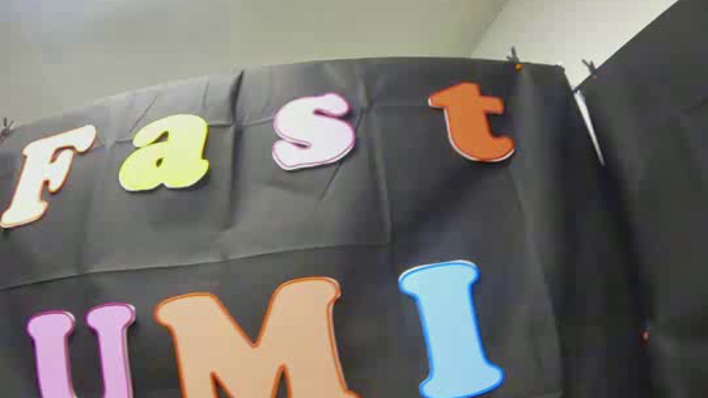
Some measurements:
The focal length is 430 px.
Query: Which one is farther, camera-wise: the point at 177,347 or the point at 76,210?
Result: The point at 76,210 is deeper.
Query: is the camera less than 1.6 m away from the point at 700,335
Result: yes
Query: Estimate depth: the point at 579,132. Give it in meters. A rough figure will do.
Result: 1.16 m, roughly.
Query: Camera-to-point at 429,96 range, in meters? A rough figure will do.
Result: Estimated at 1.12 m.
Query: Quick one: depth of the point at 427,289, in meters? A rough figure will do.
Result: I'd say 0.82 m.
